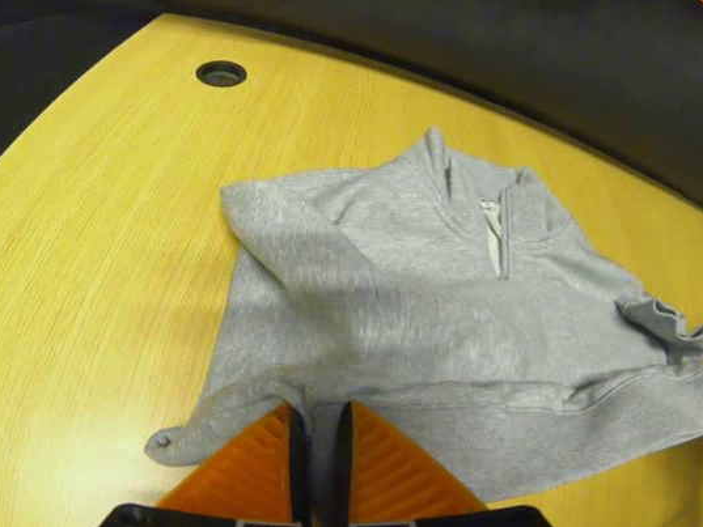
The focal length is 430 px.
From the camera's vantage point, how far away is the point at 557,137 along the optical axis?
0.510 meters

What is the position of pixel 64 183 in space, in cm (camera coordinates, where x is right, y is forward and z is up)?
(-22.3, 26.5, 6.7)

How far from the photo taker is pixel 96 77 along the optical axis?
13.01 inches

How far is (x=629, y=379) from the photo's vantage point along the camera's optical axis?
0.795 ft

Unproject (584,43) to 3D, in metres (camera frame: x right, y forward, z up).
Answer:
(0.238, 0.316, 0.241)

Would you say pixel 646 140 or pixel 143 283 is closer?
pixel 143 283

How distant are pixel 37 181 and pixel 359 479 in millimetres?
327

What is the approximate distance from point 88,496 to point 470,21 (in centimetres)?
51.1

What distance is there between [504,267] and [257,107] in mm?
281

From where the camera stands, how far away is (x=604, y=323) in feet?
1.042

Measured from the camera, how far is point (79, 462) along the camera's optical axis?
17.5 centimetres

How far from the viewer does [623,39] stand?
297 millimetres

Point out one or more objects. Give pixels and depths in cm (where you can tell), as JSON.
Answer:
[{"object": "yellow counter", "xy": [66, 281], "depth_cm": 23.0}, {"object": "grey garment", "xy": [432, 306]}]

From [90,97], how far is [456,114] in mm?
404

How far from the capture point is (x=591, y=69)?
0.345 meters

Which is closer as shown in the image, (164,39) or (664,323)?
(664,323)

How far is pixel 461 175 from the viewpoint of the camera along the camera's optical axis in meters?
0.366
